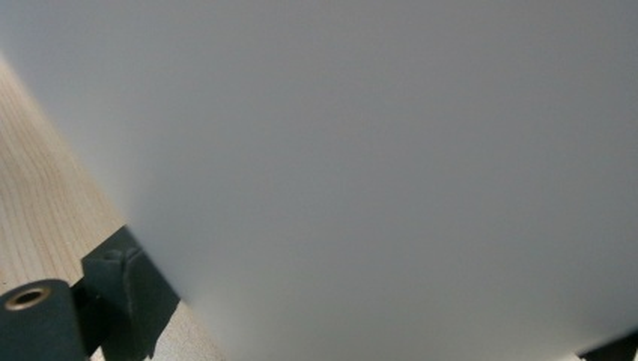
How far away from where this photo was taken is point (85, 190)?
0.505 feet

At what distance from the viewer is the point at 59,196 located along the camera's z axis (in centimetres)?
15.1

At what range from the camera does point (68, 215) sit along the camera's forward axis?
144mm

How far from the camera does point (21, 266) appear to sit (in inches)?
4.46

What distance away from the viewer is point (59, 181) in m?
0.156
